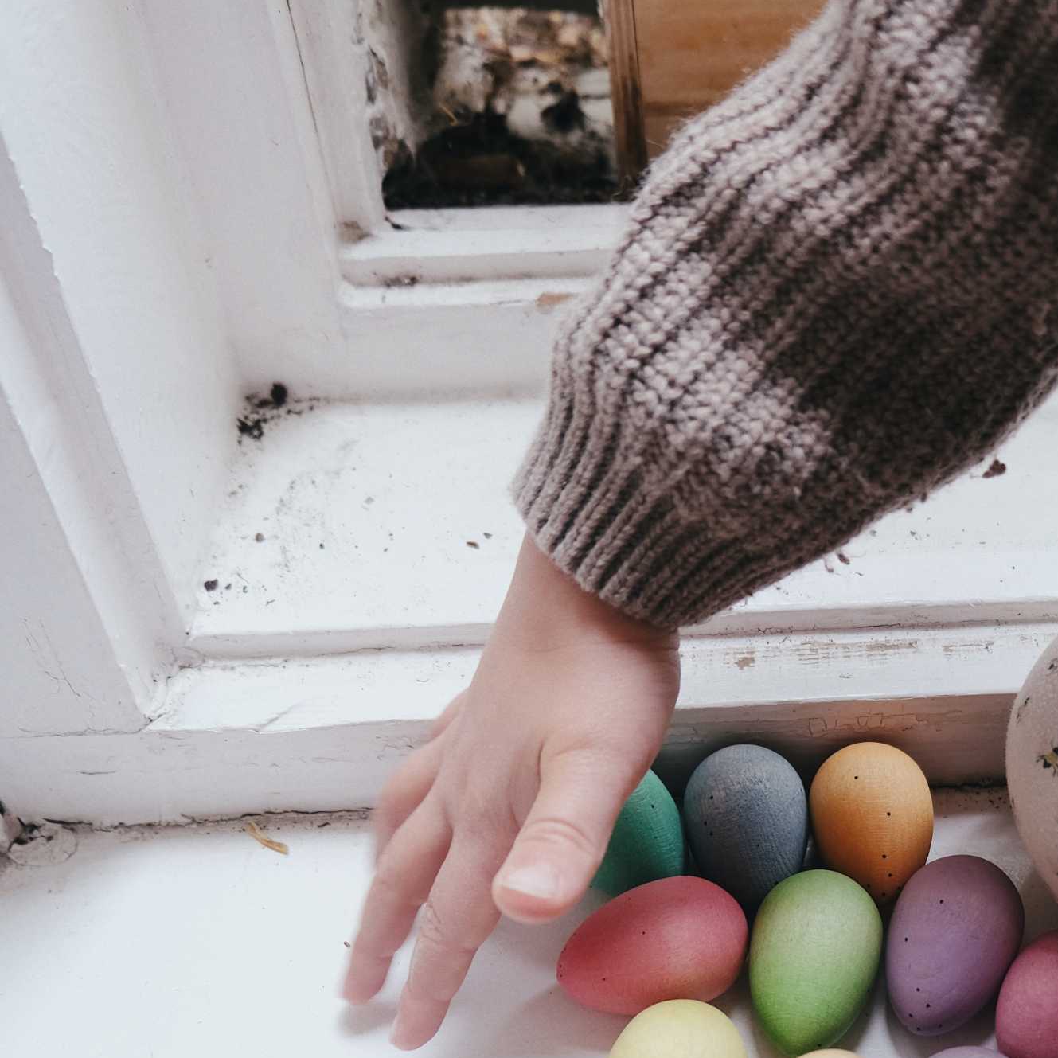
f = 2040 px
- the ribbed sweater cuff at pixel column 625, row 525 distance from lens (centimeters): 47
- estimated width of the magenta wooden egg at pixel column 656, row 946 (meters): 0.03
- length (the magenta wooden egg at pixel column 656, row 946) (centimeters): 5
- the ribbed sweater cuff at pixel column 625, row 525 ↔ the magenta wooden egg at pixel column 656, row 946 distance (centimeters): 11
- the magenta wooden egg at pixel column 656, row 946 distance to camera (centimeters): 52
